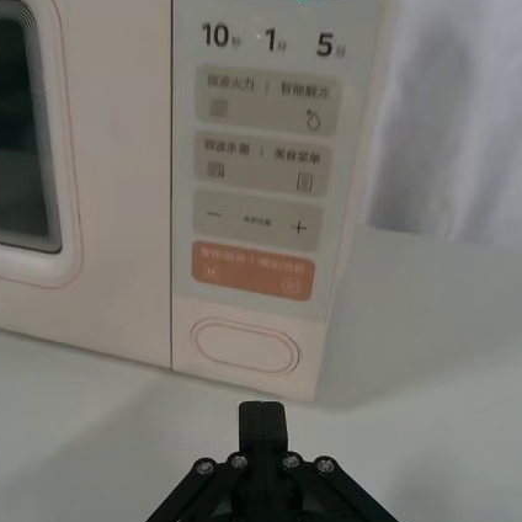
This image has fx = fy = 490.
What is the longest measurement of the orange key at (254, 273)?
5.8 centimeters
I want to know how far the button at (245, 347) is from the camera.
25.1 centimeters
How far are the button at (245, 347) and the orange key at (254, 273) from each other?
4.5 centimeters
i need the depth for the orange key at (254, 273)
22.9 centimeters
